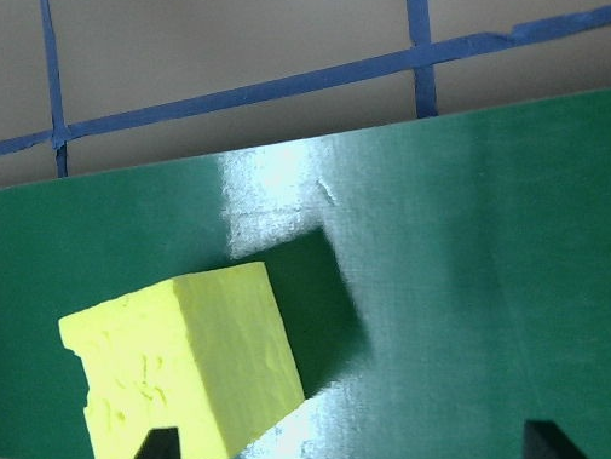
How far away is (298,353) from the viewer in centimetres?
23.2

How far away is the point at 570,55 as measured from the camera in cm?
24.4

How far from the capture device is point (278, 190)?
9.05 inches

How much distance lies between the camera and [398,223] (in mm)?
210

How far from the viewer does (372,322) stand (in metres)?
0.217

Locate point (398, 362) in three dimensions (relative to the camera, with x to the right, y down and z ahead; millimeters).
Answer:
(36, 51, 213)

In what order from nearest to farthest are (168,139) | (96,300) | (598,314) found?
(598,314), (96,300), (168,139)

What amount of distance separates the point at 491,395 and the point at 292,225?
0.099 m

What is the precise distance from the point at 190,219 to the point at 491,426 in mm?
149

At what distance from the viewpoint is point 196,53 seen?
32.4 centimetres

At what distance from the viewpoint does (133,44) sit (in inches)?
13.47

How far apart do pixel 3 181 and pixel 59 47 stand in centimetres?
10.6

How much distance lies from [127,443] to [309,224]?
0.344 feet

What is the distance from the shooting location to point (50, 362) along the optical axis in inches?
11.57

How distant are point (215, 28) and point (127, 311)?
0.617ft

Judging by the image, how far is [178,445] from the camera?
14.2 cm

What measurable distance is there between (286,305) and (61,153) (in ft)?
0.738

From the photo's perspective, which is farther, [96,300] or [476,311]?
[96,300]

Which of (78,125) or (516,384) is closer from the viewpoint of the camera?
(516,384)

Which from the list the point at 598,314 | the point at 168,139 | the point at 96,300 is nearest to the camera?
the point at 598,314

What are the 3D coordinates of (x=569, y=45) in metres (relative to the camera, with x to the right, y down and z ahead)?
(0.115, -0.080, 0.244)

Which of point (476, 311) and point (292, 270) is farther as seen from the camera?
point (292, 270)

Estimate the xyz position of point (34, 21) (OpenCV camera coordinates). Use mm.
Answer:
(-181, -139, 375)
